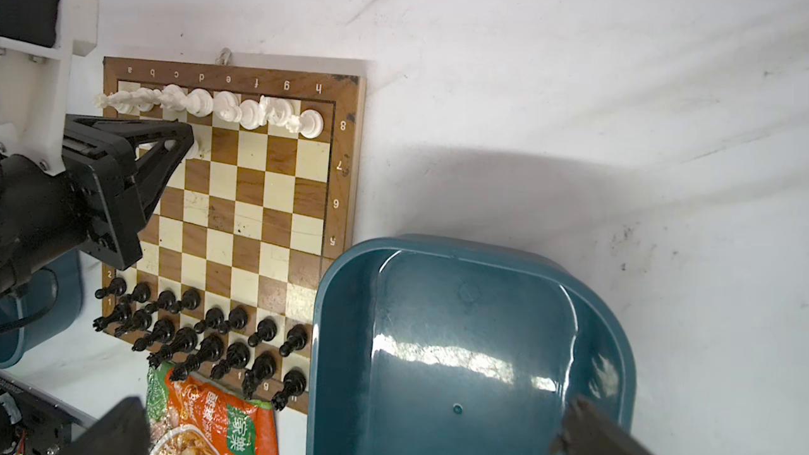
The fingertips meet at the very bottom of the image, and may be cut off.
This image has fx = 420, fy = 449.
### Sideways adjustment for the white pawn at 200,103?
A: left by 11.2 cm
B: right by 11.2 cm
A: left by 11.2 cm

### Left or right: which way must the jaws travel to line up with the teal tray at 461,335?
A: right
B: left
A: right

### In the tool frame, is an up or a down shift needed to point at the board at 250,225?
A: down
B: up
A: down

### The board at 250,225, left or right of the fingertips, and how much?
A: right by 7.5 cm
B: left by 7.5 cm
B: left by 7.5 cm

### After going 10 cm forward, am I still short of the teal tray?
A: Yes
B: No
A: Yes

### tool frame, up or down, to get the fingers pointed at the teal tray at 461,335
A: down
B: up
A: down

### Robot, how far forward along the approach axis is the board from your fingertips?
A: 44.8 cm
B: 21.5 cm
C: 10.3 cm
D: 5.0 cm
B: 21.5 cm

